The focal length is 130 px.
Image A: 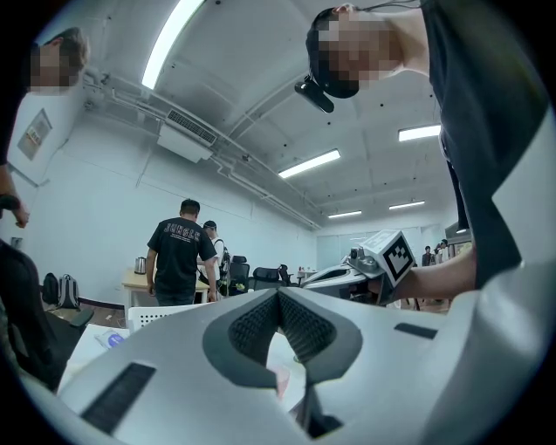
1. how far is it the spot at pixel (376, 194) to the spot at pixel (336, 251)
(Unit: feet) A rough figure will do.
10 feet.
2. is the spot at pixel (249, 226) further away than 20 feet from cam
No.
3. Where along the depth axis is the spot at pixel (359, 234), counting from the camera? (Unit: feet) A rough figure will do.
18 feet.
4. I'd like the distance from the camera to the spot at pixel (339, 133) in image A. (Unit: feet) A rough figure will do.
8 feet.
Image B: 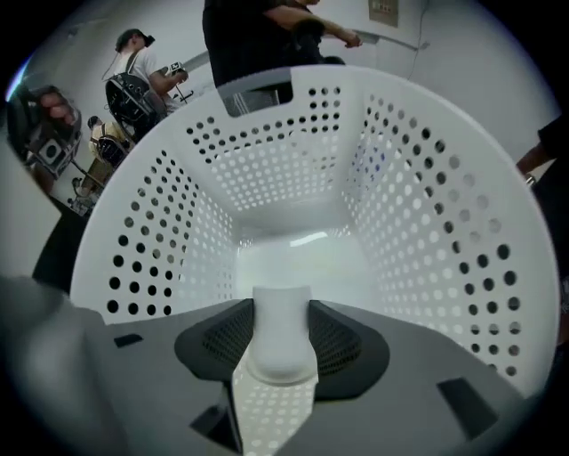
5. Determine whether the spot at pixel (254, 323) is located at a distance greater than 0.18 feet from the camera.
Yes.
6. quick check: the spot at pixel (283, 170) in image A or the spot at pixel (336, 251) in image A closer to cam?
The spot at pixel (283, 170) in image A.
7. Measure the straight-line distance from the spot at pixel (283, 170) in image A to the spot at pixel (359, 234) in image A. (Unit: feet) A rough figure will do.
16 feet.
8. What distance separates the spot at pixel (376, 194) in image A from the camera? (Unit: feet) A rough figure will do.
15 feet.
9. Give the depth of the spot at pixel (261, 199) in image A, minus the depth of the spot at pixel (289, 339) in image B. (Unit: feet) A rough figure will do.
13 feet.
